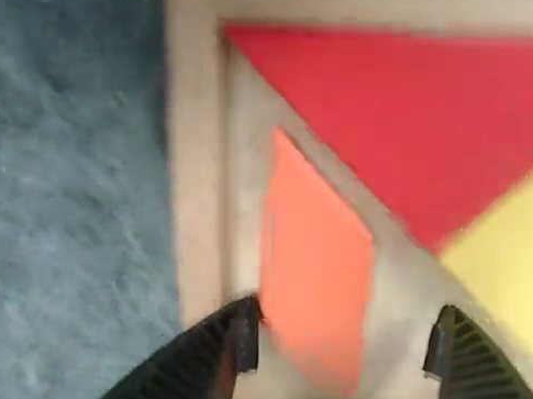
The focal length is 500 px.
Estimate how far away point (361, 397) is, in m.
0.14
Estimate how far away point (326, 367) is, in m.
0.14
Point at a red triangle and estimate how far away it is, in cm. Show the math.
Location: (436, 120)
Edge pixels: (423, 244), (432, 37)
Size in pixels = √((432 − 423)² + (244 − 37)²) = 207 px
Actual size ≈ 4.7 cm
Distance = focal length × actual size / size in pixels = 500 × 4.7 / 207 = 11.4 cm
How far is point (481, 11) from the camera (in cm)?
10.2
